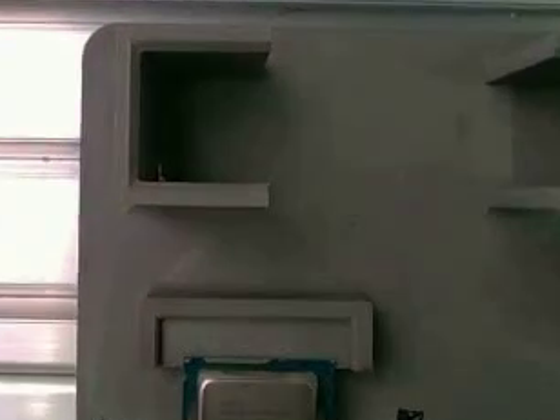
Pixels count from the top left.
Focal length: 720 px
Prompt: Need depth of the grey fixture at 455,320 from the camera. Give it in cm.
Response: 19.7

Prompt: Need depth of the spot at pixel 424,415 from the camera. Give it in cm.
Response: 19.7

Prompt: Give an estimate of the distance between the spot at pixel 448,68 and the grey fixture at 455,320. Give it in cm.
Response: 6.7

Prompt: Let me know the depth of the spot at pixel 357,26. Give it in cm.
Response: 19.9

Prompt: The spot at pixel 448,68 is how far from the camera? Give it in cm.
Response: 19.4

